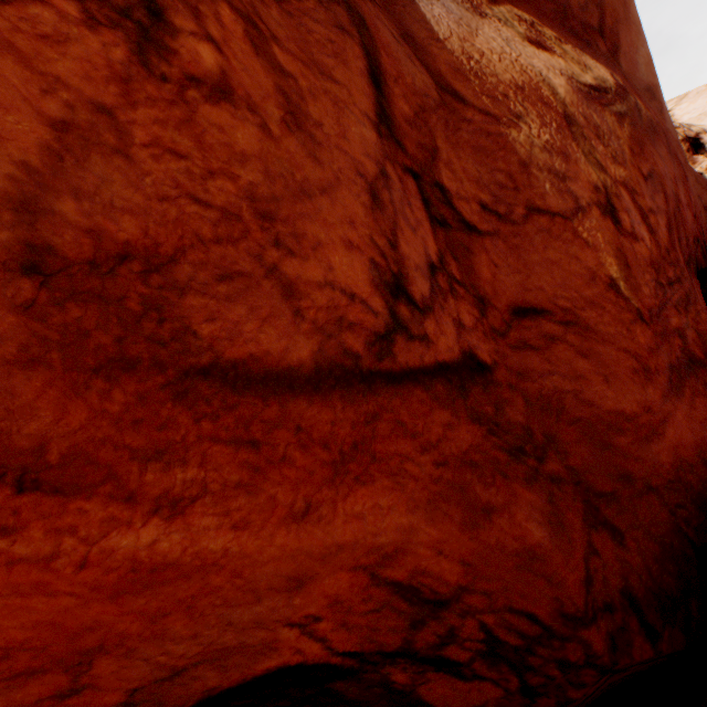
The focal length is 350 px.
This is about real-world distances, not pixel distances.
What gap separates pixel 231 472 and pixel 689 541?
413 centimetres

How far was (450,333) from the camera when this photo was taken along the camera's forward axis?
2379 mm

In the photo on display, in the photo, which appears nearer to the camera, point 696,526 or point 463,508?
point 463,508

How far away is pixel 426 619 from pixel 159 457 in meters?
2.28

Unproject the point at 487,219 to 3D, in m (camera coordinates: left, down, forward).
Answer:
(-1.15, -1.15, 3.02)

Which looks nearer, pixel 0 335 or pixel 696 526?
pixel 0 335

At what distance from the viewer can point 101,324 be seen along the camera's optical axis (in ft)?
3.99

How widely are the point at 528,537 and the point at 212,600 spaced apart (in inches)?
80.5

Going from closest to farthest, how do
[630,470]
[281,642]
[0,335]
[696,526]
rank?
[0,335]
[281,642]
[630,470]
[696,526]

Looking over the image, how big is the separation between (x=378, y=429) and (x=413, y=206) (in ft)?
5.04

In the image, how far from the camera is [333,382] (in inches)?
69.9

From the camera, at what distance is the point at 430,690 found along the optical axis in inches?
114

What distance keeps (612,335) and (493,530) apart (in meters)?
2.07

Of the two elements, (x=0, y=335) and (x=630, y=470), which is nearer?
(x=0, y=335)

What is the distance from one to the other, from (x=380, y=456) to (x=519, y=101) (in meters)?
3.56

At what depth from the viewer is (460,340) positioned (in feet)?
8.03

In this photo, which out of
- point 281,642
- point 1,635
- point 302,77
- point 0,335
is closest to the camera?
point 0,335

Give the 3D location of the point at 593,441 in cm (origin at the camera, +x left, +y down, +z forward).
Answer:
(-204, 74, 300)

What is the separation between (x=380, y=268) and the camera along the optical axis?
197 cm

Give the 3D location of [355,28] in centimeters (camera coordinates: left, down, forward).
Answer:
(-1, -217, 236)

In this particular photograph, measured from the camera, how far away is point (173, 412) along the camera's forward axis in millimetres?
1376

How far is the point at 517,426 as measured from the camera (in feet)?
9.06

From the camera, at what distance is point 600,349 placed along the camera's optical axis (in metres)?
3.06
